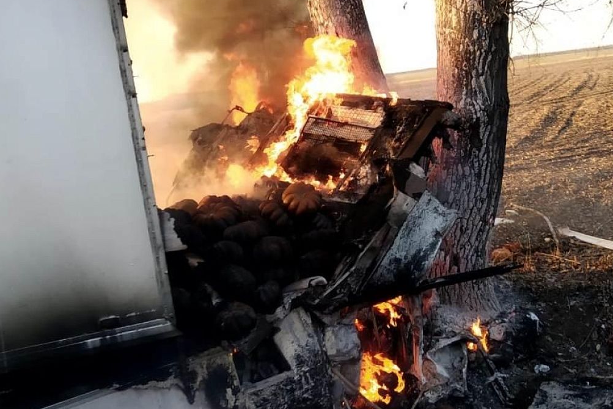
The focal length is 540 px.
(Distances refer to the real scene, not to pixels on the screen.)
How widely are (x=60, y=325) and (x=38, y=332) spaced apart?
122 millimetres

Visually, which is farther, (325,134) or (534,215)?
(534,215)

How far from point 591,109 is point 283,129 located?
20510mm

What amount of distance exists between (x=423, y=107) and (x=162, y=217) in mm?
3099

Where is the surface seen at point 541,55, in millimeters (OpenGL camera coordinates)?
(3547, 2245, -8340)

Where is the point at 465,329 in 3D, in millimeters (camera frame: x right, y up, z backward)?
(1717, -1356, -5876)

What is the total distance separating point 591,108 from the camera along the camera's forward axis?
2300 cm

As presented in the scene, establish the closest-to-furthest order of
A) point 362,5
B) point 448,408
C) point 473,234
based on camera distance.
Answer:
point 448,408 < point 473,234 < point 362,5

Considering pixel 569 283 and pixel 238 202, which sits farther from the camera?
pixel 569 283

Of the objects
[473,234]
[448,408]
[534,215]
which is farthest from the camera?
[534,215]

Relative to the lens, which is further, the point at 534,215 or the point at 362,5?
the point at 534,215

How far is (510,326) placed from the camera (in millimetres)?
6371

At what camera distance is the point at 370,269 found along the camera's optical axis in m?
4.50

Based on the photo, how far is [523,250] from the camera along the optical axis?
891cm

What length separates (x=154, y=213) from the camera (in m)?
3.39

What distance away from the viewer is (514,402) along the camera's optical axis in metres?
5.41

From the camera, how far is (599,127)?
63.2 ft

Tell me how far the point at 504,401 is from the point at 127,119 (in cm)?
452

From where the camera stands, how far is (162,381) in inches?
139

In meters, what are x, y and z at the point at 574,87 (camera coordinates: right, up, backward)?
(14.97, 6.51, -30.79)

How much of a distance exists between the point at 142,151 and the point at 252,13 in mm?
7665

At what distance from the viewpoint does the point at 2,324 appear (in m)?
2.97

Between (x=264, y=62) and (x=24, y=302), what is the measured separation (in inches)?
285
